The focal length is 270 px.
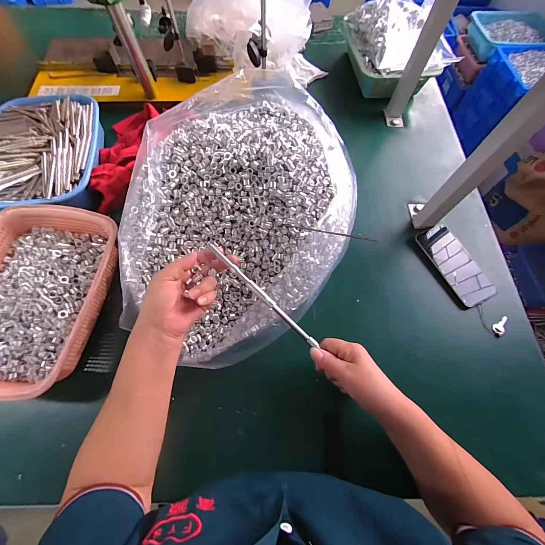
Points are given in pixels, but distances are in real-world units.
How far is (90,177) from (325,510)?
61.6cm

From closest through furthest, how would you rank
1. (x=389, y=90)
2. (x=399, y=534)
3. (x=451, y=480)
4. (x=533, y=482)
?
(x=399, y=534) → (x=451, y=480) → (x=533, y=482) → (x=389, y=90)

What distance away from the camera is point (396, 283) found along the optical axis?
505mm

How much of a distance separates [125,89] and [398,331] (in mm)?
815

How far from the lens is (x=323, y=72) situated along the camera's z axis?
69.9cm

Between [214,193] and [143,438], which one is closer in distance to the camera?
[143,438]

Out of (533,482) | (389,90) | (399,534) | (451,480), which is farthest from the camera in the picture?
(389,90)

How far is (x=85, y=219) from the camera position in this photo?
474mm

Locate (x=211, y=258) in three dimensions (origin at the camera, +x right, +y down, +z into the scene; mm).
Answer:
(-92, -22, 410)

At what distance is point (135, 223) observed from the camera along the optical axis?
446mm

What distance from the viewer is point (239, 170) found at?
446mm

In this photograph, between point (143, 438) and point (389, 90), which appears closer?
point (143, 438)

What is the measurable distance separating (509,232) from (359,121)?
3.097ft

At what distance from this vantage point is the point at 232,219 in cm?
45.9

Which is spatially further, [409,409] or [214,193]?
[214,193]

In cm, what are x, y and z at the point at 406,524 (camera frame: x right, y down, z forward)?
(12.4, 23.2, 25.7)

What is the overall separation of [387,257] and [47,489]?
0.64 metres

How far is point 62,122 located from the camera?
1.724 ft

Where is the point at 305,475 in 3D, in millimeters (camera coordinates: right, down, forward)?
(39, 242, 333)

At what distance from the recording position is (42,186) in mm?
488

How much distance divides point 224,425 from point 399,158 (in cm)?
65.1

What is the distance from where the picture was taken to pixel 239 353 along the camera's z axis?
0.40m

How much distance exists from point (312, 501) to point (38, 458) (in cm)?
38.7
